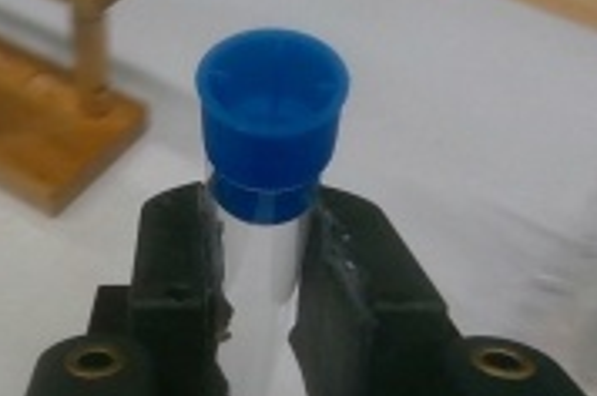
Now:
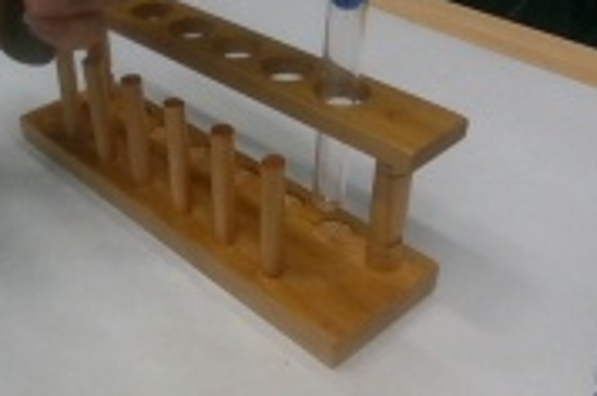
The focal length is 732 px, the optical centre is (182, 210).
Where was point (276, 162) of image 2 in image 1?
out of view
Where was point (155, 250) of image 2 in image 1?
out of view
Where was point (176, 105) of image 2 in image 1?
out of view
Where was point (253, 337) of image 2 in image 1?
out of view
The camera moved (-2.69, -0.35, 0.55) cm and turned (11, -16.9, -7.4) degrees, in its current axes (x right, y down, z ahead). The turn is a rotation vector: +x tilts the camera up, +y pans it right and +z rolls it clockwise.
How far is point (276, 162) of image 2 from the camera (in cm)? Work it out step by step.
Same point in image 1: out of view, so can't triangulate
Estimated depth ~ 27.5 cm
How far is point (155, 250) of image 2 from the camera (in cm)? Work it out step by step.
Same point in image 1: out of view, so can't triangulate
Estimated depth ~ 34.7 cm
